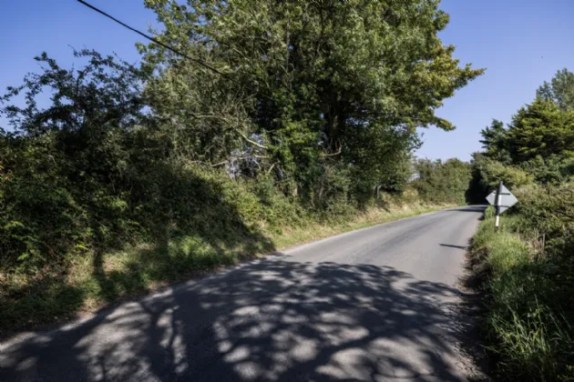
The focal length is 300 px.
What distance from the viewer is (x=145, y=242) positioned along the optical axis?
6871 mm

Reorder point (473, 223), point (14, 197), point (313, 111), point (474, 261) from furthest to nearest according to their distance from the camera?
point (473, 223), point (313, 111), point (474, 261), point (14, 197)

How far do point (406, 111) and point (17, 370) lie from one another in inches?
633

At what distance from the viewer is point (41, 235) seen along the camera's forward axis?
4992 mm

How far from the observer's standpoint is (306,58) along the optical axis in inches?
549

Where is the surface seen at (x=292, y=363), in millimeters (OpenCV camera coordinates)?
(54, 1850, 3244)

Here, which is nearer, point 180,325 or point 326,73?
point 180,325

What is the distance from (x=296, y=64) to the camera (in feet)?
47.1

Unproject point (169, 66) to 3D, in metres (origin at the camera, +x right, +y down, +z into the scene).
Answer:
(-4.64, -4.93, 12.01)

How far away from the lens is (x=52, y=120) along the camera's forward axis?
6.38 meters

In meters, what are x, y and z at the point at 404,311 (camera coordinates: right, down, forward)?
(1.87, 1.91, 4.80)

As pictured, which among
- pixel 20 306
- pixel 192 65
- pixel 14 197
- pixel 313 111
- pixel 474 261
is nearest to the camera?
pixel 20 306

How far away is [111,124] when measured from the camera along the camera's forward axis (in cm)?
695

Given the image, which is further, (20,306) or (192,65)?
(192,65)

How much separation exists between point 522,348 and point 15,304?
19.6 ft

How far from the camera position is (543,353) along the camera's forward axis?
2.90m

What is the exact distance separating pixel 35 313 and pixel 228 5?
1265cm

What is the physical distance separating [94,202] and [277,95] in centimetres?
889

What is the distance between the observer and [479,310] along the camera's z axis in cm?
512

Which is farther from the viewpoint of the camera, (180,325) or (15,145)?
(15,145)

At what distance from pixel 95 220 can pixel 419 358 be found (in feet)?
20.0

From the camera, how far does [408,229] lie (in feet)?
51.3

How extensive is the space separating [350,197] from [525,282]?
1427 centimetres
